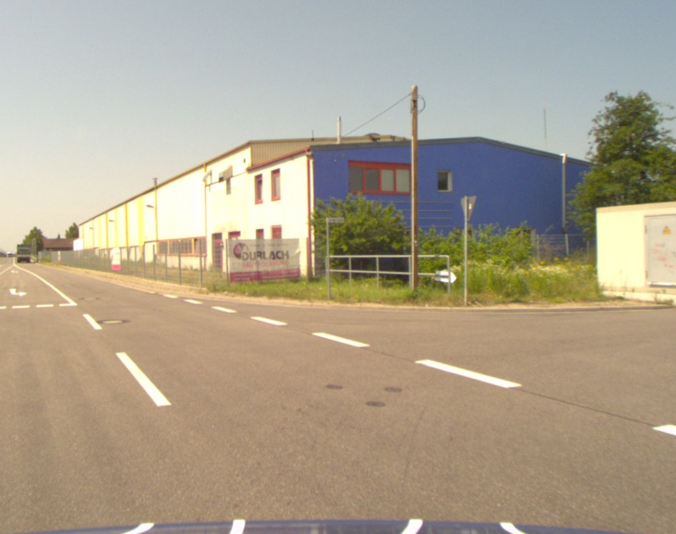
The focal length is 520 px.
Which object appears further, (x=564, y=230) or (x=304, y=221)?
(x=564, y=230)

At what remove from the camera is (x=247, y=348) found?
918 centimetres

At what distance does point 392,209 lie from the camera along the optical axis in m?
25.3

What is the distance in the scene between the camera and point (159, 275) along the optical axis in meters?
28.1

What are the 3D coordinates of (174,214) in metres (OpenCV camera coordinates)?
(-15.24, -4.83, 45.51)

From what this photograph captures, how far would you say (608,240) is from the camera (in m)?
20.0

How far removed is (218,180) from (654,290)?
2620cm

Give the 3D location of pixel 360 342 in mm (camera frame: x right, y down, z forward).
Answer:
(289, 1446, 10296)

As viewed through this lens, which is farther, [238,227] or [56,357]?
[238,227]

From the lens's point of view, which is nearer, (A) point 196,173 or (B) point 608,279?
(B) point 608,279

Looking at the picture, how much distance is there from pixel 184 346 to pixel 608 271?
16012mm

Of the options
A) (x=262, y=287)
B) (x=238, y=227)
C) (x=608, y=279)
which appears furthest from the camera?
(x=238, y=227)

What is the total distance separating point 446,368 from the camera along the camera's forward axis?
8214 millimetres

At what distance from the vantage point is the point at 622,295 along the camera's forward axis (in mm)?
19663

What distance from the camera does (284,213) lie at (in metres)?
27.8

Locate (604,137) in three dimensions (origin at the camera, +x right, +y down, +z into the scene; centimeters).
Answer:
(1453, -742, 3320)

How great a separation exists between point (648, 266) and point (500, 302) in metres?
5.41

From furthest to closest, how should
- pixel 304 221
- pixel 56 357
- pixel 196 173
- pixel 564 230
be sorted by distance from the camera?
1. pixel 196 173
2. pixel 564 230
3. pixel 304 221
4. pixel 56 357

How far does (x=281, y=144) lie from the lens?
32373 mm

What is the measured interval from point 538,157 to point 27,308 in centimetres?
2935

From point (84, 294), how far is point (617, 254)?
2007cm

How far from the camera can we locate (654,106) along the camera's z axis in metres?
31.7

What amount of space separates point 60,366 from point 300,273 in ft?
52.7
